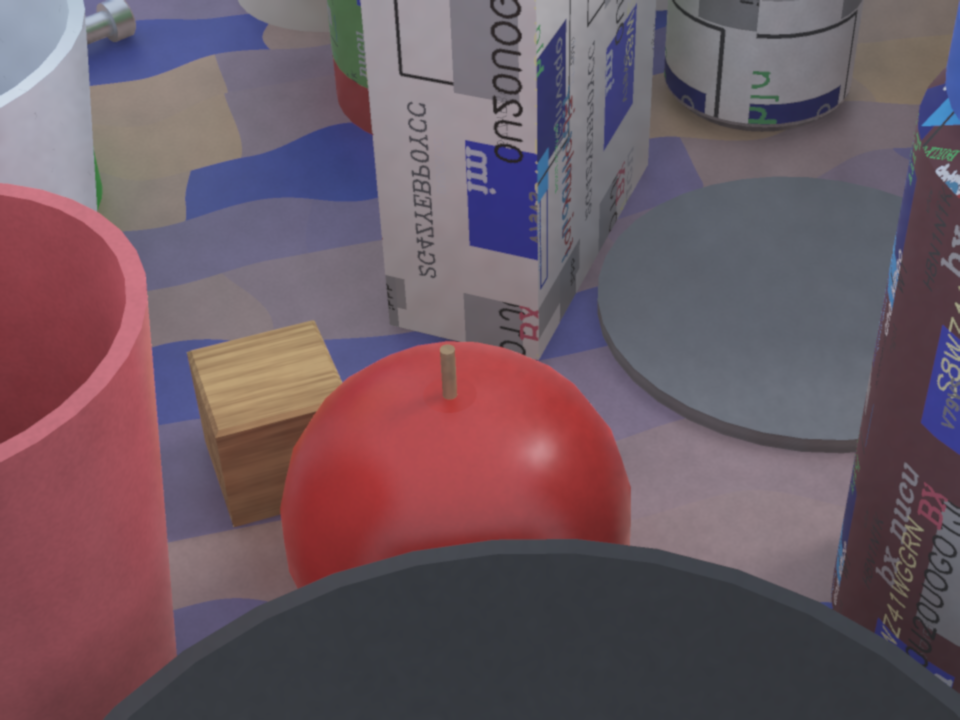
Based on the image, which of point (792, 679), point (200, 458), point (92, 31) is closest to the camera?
point (792, 679)

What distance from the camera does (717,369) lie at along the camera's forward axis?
344mm

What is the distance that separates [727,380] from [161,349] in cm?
13.3

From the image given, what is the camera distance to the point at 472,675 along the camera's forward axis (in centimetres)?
24.4

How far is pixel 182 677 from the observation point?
220 millimetres

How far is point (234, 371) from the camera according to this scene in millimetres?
312

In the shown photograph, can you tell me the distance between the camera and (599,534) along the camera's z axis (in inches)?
10.16

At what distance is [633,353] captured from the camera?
349mm

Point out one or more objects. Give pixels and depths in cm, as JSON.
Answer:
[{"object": "block", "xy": [259, 410], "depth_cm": 30.3}]

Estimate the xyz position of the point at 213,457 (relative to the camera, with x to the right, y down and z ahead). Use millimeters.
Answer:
(-56, 21, 321)

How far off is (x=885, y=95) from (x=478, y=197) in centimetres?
16.4

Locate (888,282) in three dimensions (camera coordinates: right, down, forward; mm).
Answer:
(65, -12, 243)

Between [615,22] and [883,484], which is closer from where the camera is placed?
[883,484]

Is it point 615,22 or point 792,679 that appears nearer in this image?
point 792,679

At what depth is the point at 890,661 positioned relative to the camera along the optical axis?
21.7cm

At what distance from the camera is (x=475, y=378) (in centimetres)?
26.2

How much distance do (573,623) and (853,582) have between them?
60 mm

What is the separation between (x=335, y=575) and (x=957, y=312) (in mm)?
100
